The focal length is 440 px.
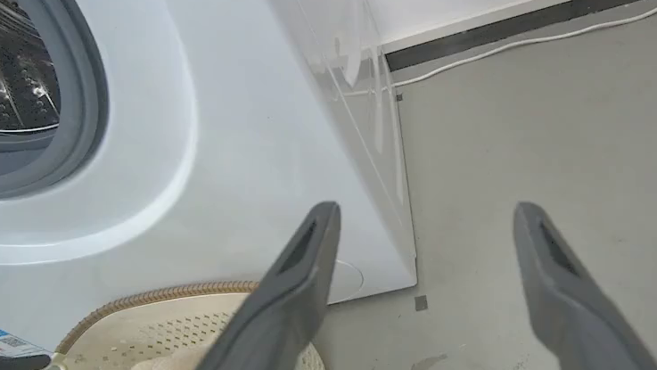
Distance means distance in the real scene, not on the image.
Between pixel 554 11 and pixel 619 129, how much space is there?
12.66 inches

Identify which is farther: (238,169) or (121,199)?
(121,199)

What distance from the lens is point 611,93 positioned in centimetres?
65.6

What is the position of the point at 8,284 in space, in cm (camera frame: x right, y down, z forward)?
(-35.5, 11.3, 55.1)

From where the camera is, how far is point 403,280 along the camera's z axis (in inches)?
21.10

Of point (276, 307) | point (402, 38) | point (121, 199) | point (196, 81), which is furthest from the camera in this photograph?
point (402, 38)

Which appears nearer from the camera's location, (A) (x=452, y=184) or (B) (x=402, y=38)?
(A) (x=452, y=184)

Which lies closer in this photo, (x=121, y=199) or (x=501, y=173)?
(x=121, y=199)

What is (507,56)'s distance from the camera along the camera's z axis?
2.701ft

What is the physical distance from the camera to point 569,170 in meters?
0.598

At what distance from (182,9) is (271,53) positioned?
6.0 cm

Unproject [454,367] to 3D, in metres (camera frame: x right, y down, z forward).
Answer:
(0.146, 0.215, 0.492)

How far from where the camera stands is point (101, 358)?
0.561 meters

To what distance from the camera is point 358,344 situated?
561mm

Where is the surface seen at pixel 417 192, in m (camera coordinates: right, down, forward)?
(0.143, 0.010, 0.691)

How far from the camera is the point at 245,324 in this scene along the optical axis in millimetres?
80

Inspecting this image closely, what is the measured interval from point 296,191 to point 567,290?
352mm

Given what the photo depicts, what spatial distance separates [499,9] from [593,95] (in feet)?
0.875

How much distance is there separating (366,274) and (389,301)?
0.084 m

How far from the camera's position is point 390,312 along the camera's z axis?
57.2 centimetres

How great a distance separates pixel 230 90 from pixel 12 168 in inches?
10.42

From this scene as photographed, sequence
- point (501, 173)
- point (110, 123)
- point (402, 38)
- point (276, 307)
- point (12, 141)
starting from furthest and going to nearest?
point (402, 38)
point (501, 173)
point (12, 141)
point (110, 123)
point (276, 307)

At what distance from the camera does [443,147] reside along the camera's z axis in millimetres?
732
